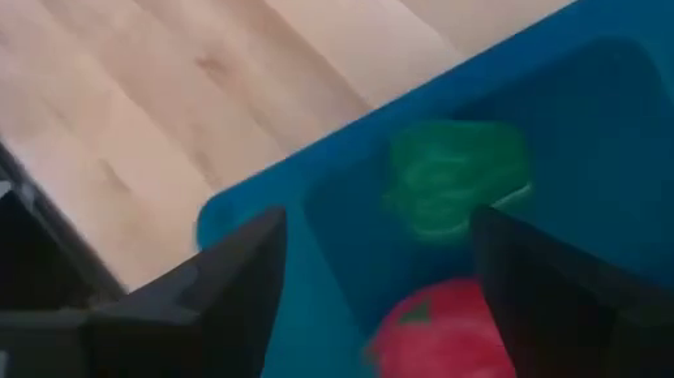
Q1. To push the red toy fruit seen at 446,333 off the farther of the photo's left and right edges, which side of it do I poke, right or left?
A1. Right

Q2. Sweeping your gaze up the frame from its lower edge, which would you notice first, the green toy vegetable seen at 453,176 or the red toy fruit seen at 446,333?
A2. The red toy fruit

